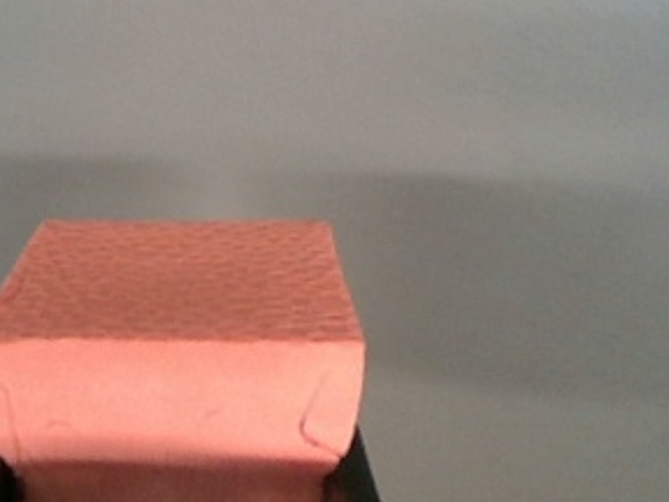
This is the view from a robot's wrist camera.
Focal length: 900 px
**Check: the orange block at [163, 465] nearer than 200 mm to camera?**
Yes.

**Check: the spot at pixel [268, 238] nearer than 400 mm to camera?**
Yes.

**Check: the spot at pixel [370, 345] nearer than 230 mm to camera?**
No.

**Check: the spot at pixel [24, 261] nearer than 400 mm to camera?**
Yes.

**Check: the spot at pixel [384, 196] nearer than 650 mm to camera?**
Yes.

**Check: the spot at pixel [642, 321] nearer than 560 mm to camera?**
Yes.

